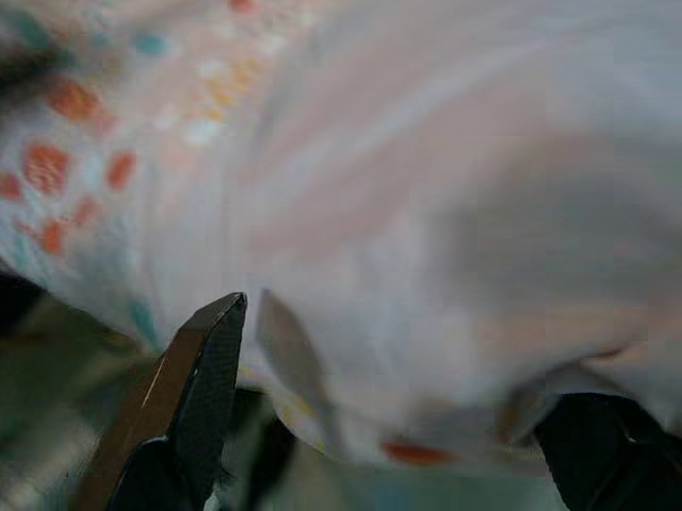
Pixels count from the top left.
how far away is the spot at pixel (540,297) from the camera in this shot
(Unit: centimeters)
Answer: about 7.6 cm
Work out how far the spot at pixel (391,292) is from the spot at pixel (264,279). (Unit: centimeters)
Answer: about 5.0 cm
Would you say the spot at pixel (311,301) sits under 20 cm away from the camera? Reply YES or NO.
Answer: YES
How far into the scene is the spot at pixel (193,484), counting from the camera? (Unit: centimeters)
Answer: about 7.4 cm
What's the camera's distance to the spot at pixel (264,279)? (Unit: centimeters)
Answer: about 12.9 cm
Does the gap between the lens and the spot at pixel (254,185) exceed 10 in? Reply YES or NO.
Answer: NO
